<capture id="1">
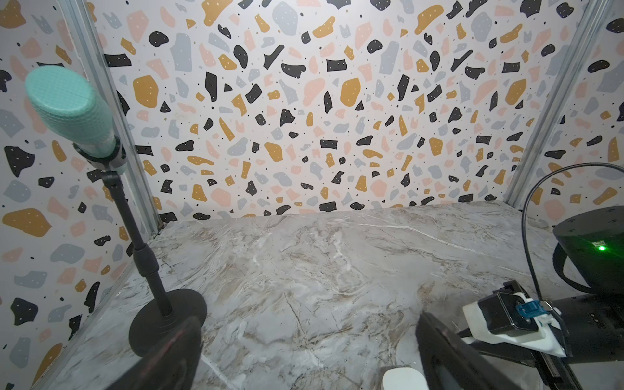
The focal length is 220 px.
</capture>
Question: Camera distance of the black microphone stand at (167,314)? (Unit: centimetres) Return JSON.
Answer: {"answer_cm": 36.5}

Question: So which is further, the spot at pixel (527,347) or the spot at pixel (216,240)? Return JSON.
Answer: {"answer": "spot at pixel (216,240)"}

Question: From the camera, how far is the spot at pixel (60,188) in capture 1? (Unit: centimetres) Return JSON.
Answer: {"answer_cm": 40.1}

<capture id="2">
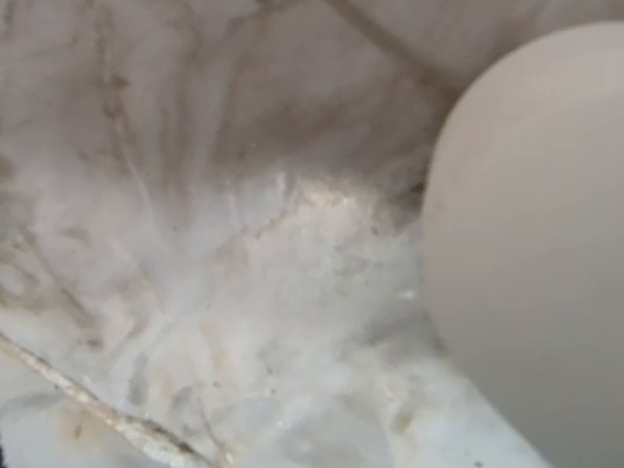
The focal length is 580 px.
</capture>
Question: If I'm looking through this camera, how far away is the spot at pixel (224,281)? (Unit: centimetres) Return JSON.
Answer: {"answer_cm": 10.2}

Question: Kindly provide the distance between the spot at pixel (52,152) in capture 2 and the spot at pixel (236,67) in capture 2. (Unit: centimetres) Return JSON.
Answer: {"answer_cm": 3.7}

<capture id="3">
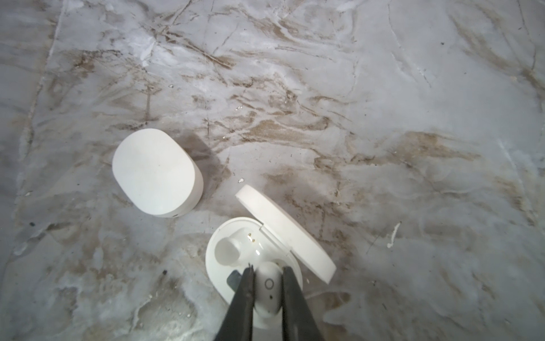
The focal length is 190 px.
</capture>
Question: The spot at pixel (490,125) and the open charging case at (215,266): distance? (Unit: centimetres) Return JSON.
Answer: {"answer_cm": 23.2}

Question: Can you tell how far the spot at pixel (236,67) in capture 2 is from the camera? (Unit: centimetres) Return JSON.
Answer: {"answer_cm": 8.0}

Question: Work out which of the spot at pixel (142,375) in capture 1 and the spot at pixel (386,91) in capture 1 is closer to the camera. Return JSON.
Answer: {"answer": "spot at pixel (142,375) in capture 1"}

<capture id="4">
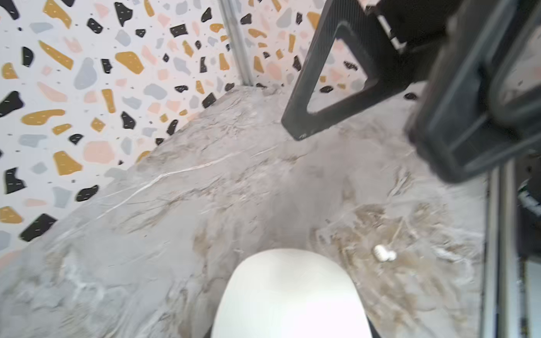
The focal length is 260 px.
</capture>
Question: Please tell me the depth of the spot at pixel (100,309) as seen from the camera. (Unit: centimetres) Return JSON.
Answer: {"answer_cm": 38.6}

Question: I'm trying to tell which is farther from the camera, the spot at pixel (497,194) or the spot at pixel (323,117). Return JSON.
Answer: {"answer": "spot at pixel (497,194)"}

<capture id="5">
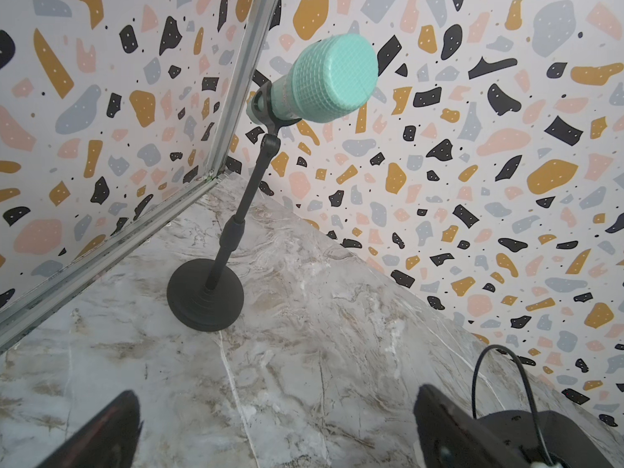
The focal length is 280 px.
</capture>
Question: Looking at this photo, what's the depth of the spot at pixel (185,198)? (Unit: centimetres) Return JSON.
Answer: {"answer_cm": 54.4}

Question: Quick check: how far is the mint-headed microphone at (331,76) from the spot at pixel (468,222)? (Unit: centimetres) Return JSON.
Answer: {"answer_cm": 56.3}

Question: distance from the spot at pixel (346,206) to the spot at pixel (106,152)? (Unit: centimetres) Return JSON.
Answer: {"answer_cm": 48.1}

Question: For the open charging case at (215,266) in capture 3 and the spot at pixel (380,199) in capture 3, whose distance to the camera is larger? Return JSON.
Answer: {"answer": "spot at pixel (380,199) in capture 3"}

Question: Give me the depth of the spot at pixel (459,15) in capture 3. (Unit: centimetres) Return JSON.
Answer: {"answer_cm": 19.5}

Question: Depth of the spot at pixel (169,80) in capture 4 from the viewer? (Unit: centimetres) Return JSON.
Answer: {"answer_cm": 71.7}

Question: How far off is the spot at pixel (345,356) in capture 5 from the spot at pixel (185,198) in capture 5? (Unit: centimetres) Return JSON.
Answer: {"answer_cm": 41.4}

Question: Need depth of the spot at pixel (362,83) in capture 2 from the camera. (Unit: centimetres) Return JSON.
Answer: {"answer_cm": 7.7}

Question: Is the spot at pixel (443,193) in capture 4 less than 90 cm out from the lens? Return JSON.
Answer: {"answer": true}

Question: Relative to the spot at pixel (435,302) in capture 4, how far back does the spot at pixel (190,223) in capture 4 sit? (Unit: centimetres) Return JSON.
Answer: {"answer_cm": 18.5}

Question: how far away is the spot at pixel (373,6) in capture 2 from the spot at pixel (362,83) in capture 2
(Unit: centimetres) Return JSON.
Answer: {"answer_cm": 1.0}

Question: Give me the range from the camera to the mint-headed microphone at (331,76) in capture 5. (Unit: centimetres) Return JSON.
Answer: {"answer_cm": 16.1}

